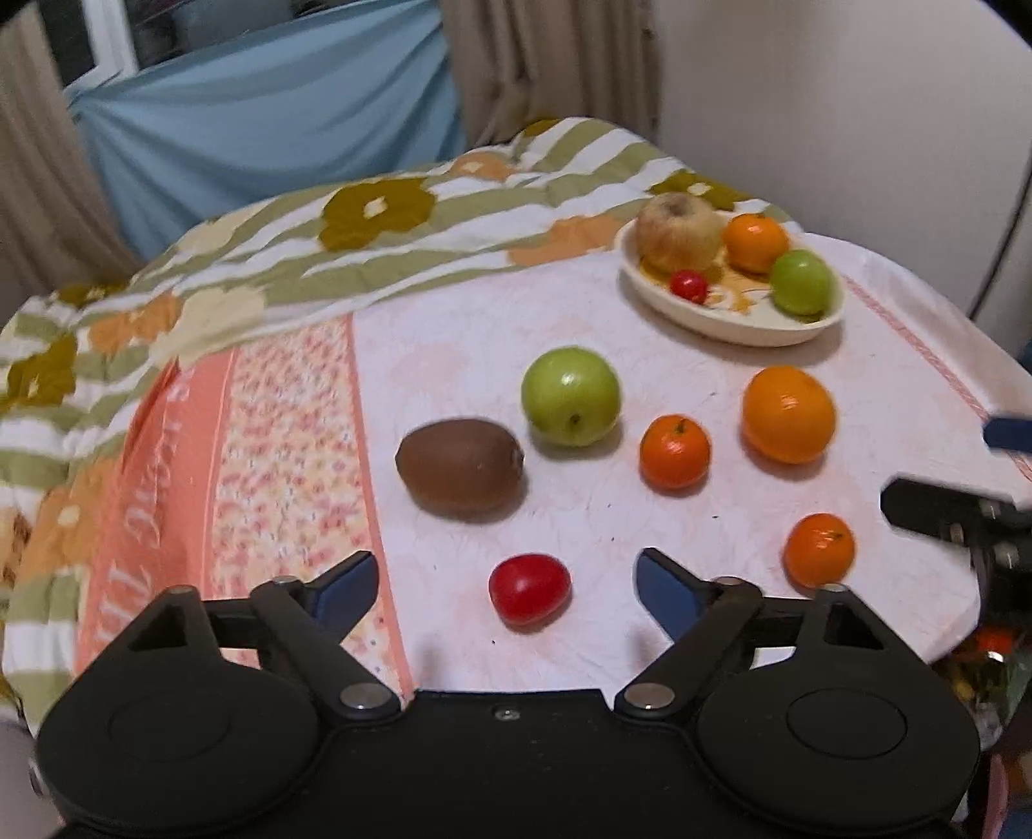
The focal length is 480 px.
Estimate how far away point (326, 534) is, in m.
0.247
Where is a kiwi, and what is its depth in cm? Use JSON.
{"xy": [460, 467], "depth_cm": 22.8}
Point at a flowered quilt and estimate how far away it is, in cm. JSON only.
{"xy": [482, 217], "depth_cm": 82.0}
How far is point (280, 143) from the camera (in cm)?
112.2
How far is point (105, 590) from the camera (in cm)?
17.2
